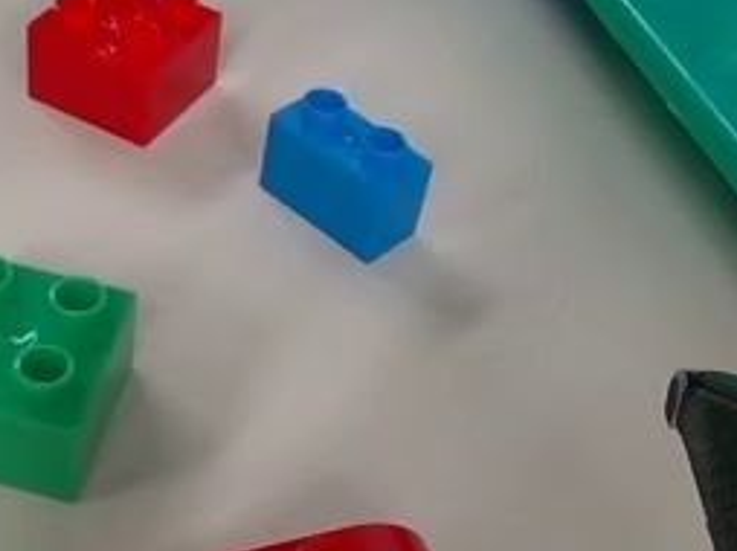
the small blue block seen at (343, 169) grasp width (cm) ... 2.4
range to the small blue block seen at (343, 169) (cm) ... 22.3
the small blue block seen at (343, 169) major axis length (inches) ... 1.4
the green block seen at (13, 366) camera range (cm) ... 17.4
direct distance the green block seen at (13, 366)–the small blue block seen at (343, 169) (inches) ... 3.2
